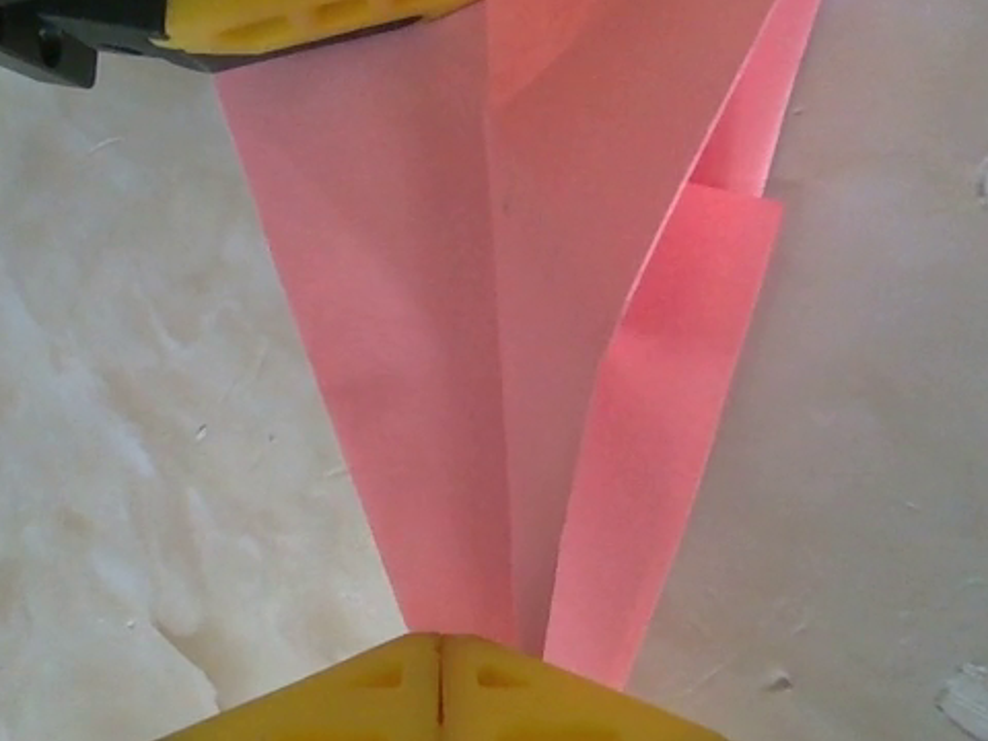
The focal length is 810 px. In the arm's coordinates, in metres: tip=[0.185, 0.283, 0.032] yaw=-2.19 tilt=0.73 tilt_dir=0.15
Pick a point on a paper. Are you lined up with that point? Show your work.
Paper: pixel (457, 280)
Going straight down, the gripper lands at: (530, 630)
Gap right in the image ≈ -0.011 m
Gap up in the image ≈ 0.050 m
Image right, in the arm's axes = (cos(yaw), sin(yaw)) = (cos(-2.19), sin(-2.19)) = (-0.580, -0.814)
Image up, in the arm's axes = (-sin(yaw), cos(yaw)) = (0.814, -0.580)
Move = gap right · image right + gap up · image up = -0.011 · (-0.580, -0.814) + 0.050 · (0.814, -0.580) = (0.047, -0.020) m
New position = tip + move = (0.185, 0.283) + (0.047, -0.020) = (0.232, 0.263) m
Distance to move = √(0.047² + (-0.020)²) = 0.051 m
Lined up (within 0.02 m)? 0.051 ≥ 0.02, so no
